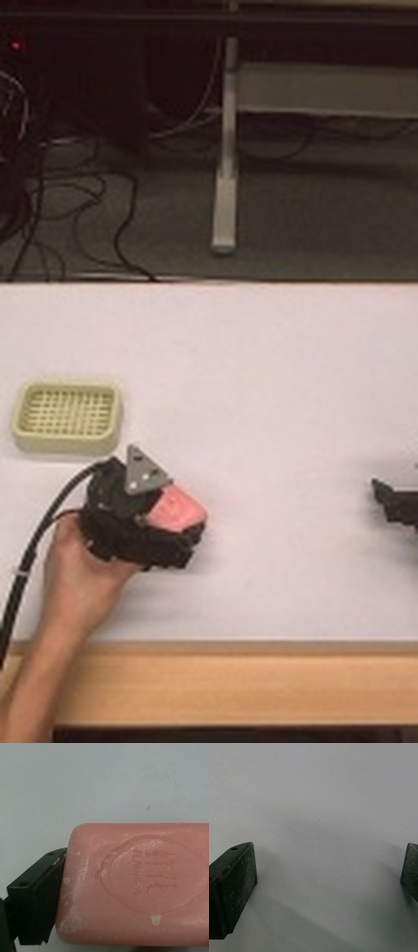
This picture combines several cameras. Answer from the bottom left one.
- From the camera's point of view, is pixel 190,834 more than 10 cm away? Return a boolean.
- false
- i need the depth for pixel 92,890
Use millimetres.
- Close to 74 mm.
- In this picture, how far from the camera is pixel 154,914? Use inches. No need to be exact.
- Around 3 in.
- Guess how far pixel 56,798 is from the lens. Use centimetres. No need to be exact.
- Approximately 15 cm.
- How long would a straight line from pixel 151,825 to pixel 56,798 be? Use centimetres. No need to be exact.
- ~10 cm
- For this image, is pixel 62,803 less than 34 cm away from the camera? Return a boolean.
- true
